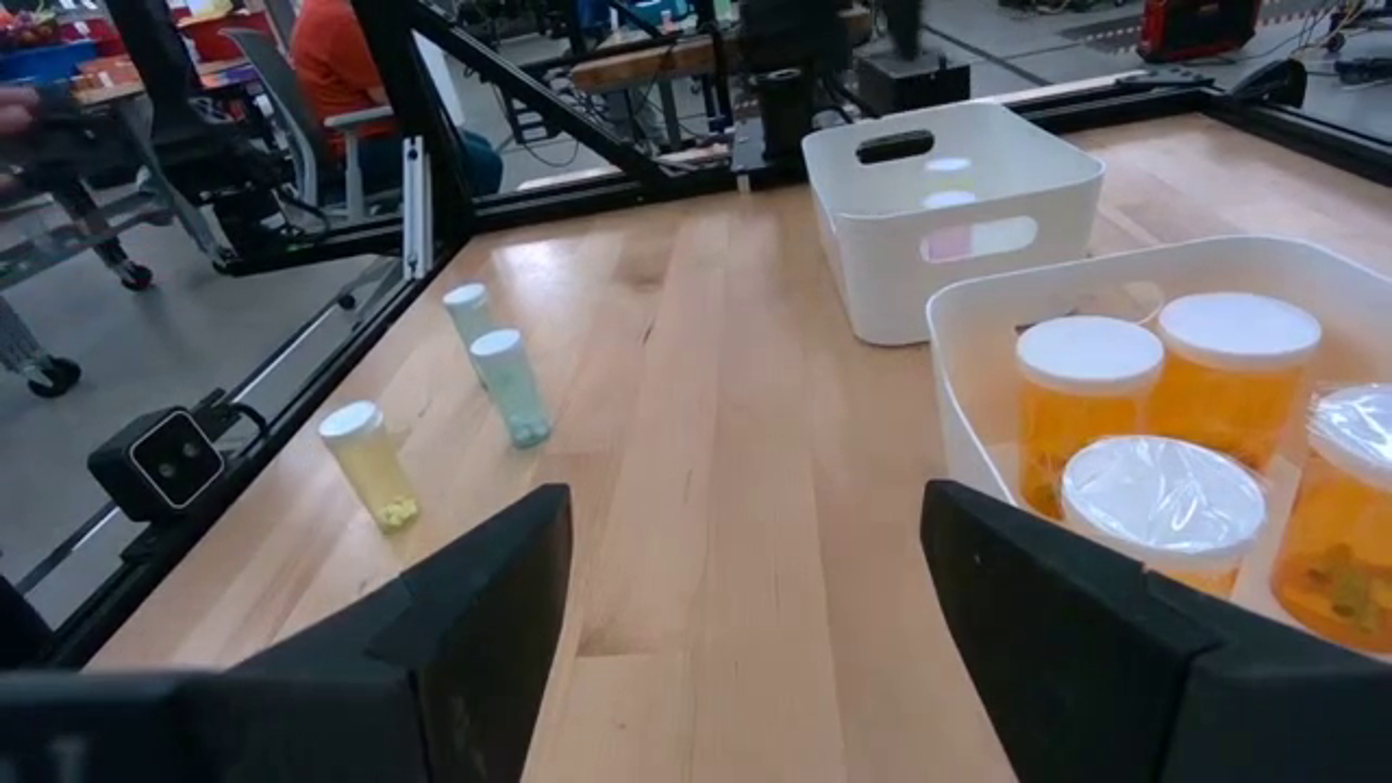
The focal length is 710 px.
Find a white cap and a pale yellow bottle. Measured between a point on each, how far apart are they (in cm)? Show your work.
White cap: pixel (1090, 355), depth ≈ 24.2 cm
Pale yellow bottle: pixel (355, 436), depth ≈ 31.9 cm
Difference in the image plane ≈ 29.3 cm
Depth difference = 31.9 - 24.2 = 7.7 cm
Distance = √(difference in the image plane² + depth difference²) = √(29.3² + 7.7²) = 30.3 cm
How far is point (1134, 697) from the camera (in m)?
0.063
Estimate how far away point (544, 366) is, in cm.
46.8
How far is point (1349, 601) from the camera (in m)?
0.201
